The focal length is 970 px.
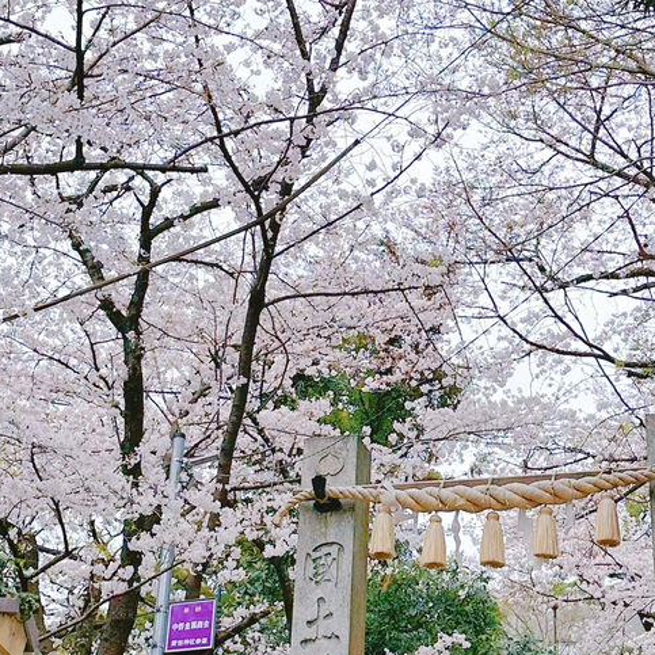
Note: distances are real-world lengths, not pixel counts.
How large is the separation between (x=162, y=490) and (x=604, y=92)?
4502 mm

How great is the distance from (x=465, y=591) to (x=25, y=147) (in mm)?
9114

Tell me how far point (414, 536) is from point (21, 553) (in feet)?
18.4

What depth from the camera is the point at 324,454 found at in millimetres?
4177

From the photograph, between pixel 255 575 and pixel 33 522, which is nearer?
pixel 33 522

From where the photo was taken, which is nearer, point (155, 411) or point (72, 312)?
point (72, 312)

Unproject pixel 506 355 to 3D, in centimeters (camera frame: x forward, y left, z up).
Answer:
(890, -165, -26)

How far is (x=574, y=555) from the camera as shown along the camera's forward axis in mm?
10972

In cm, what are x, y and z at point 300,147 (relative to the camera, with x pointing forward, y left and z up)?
(682, 19, 127)

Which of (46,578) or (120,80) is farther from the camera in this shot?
(46,578)

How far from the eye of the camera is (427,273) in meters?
8.06

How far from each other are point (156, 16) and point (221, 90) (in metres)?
0.70

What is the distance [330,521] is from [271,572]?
26.8ft

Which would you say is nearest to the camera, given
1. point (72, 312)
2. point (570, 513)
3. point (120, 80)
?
point (570, 513)

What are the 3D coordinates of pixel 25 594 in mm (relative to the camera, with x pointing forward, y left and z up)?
(4911, 1531, -1353)

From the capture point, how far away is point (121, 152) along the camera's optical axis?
23.1ft

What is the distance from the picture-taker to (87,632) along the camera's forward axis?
7.35 metres

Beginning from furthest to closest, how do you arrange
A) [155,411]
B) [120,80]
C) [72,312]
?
[155,411] > [72,312] > [120,80]

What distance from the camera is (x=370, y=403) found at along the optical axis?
1183 centimetres

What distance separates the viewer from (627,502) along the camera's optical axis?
301 inches

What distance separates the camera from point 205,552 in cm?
710

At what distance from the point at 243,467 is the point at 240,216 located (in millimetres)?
2801

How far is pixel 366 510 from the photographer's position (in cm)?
418
